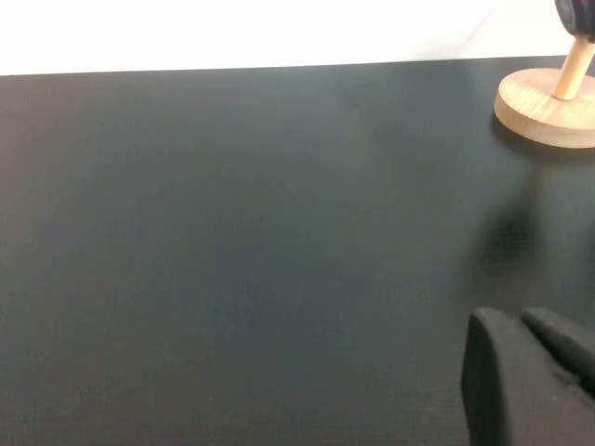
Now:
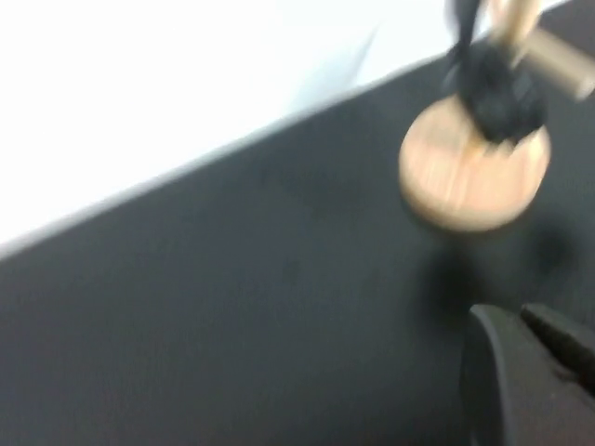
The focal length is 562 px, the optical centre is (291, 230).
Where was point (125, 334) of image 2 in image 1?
[224, 135]
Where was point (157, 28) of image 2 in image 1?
out of view
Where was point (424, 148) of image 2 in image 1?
[518, 86]
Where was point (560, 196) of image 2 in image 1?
out of view
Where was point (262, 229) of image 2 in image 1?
[361, 106]
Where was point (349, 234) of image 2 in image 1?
[435, 124]
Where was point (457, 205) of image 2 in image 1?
[539, 122]
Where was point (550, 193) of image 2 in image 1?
out of view
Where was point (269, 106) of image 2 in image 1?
[394, 35]
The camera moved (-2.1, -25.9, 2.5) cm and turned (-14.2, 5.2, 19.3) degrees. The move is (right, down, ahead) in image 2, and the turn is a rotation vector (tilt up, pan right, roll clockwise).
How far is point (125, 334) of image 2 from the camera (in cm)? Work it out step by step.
In image 1: (224, 135)
Lens distortion: small
Without the rotation = (224, 135) rotated by (14.2, -5.2, -19.3) degrees = (110, 22)
Disparity in y = 22 − 334 = -312 px
Pixels from centre = 22 − 230 = -208 px
Depth = (focal length × move down − pixels from centre × move ahead) ÷ disparity = (562 × (-25.9) − (-208) × 2.5) ÷ (-312) = (-14555.8 − (-520)) ÷ (-312) = -14035.8 ÷ (-312) = 45.0 cm
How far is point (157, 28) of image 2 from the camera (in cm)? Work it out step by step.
In image 1: out of view, so can't triangulate
Depth by eye ≈ 43.2 cm
